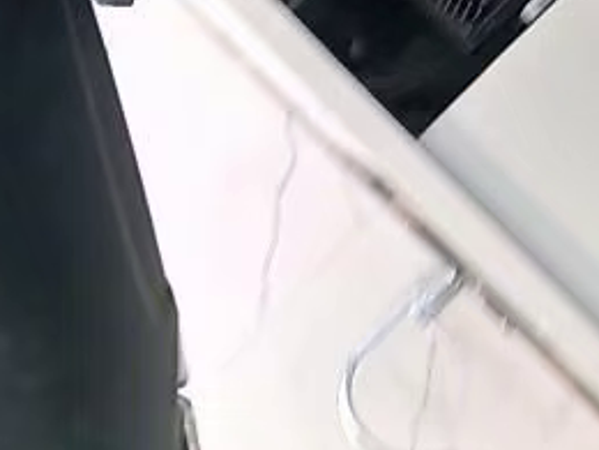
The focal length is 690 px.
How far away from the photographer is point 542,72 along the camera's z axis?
0.741m

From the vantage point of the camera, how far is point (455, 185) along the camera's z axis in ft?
2.372

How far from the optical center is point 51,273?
55 millimetres

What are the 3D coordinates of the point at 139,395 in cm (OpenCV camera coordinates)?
(-1.5, 1.6, 6.7)

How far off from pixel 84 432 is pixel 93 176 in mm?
22

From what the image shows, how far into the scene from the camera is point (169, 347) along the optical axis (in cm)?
7.5

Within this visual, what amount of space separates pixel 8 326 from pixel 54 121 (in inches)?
0.64

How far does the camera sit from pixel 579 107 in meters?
0.752

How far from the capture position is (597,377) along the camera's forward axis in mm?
770

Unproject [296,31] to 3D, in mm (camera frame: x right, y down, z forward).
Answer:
(-4, -191, 678)

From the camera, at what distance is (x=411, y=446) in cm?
138.2

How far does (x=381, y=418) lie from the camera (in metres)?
1.369

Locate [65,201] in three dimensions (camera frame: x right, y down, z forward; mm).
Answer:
(-19, -2, 55)

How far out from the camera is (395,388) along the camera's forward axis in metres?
1.361
